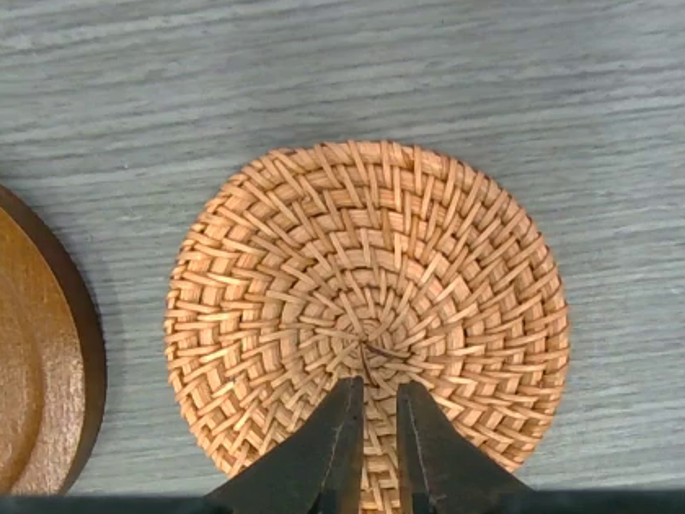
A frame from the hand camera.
pixel 429,115 distance from viewpoint:
153 mm
measured depth of pixel 408,407:
120 mm
distance camera to pixel 88,237:
163 mm
distance between pixel 630,178 and pixel 429,115:
50 mm
lens-to-pixel 630,178 distance:
151 mm
estimated depth of pixel 240,294:
154 mm
camera range to pixel 532,266:
148 mm
